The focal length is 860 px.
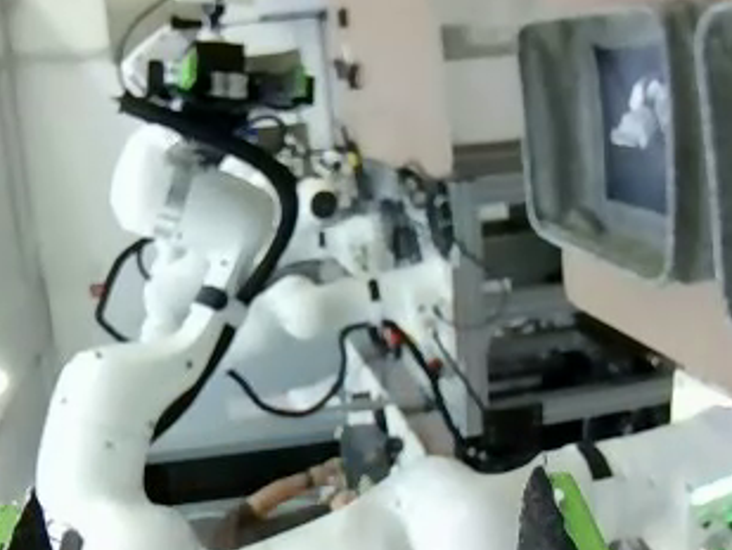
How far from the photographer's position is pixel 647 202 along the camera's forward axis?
2.651 ft

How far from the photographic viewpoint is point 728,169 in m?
0.559

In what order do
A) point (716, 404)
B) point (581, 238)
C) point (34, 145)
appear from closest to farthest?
point (581, 238), point (716, 404), point (34, 145)

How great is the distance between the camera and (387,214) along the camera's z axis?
249.2 centimetres

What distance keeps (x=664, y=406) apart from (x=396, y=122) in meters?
1.036

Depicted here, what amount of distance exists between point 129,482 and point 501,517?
0.370 metres

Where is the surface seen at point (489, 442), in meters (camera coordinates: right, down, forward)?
(0.298, 0.394, 2.042)

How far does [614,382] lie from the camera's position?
7.031ft

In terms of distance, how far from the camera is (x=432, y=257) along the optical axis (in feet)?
6.901

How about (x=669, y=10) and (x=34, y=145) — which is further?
(x=34, y=145)

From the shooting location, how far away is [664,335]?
0.815 meters

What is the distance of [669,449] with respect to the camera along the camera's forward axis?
2.964ft

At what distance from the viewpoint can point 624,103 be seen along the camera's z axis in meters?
0.825

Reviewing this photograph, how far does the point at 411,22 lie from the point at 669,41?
140.4 cm

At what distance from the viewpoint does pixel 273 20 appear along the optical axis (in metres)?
5.914

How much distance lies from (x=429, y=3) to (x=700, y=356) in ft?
4.159

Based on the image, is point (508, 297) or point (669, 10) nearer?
point (669, 10)

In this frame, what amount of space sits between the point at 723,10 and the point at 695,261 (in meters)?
0.217

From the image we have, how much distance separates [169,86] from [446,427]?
154.0 centimetres

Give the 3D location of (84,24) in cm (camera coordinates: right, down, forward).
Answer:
(-189.7, -172.6, 559.4)

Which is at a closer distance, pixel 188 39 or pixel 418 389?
pixel 188 39

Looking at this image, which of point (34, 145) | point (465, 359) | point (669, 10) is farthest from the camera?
point (34, 145)

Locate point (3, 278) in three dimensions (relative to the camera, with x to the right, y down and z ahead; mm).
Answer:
(-2082, 21, 4738)
